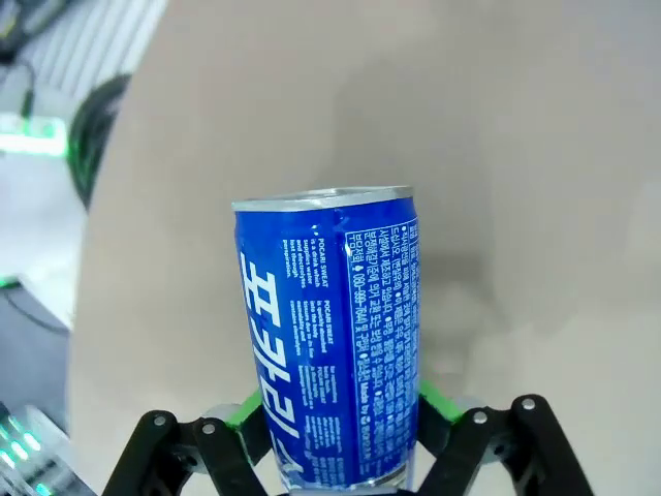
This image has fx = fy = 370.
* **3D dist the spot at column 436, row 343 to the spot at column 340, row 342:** 6.6in
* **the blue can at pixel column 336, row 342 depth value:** 3.7in
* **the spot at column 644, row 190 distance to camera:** 7.3in
